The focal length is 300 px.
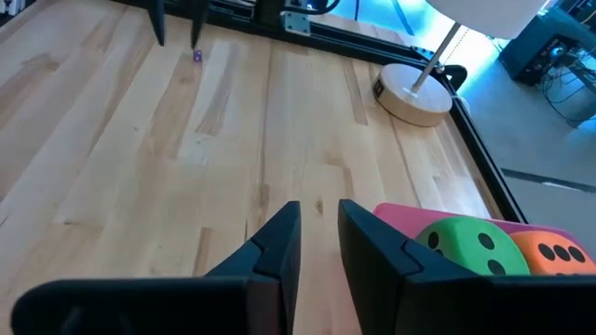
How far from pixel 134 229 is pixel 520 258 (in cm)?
36.2

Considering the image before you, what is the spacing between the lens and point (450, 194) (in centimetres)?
43.4

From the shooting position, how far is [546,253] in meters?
0.289

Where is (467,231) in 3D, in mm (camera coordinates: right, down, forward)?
(160, 61, 283)

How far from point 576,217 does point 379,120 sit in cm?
216.1

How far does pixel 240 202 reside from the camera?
336 mm

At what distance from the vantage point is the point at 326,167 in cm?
40.4

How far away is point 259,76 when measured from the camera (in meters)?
0.495

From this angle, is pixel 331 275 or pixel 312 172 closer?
pixel 331 275

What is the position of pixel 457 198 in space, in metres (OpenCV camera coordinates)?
(0.230, 0.046, 0.430)

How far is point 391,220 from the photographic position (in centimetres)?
31.1

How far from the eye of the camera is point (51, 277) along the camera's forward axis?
245 mm

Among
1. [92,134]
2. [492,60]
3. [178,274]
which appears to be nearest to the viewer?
[178,274]

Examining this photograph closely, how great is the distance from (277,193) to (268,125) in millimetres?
114

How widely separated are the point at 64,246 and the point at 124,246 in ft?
0.155

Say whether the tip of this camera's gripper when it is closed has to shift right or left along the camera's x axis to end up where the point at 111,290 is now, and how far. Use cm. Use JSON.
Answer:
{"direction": "left", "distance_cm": 3.2}

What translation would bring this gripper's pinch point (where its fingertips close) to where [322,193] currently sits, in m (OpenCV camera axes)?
(0.022, 0.015, 0.265)

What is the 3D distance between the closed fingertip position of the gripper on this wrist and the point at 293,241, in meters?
0.033

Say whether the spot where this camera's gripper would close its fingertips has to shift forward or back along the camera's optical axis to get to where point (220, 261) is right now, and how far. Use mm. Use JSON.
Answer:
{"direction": "forward", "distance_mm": 180}

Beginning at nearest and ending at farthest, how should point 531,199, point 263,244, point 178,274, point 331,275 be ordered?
point 263,244
point 178,274
point 331,275
point 531,199

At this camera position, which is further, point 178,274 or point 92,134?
point 92,134

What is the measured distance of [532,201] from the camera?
73.30 inches

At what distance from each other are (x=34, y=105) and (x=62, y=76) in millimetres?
60

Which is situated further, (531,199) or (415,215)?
(531,199)

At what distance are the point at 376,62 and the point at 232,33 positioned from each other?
0.964 ft

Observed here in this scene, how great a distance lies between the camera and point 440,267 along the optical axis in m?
0.061

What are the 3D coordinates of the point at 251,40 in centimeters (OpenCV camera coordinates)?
(-8.2, -23.3, 56.2)
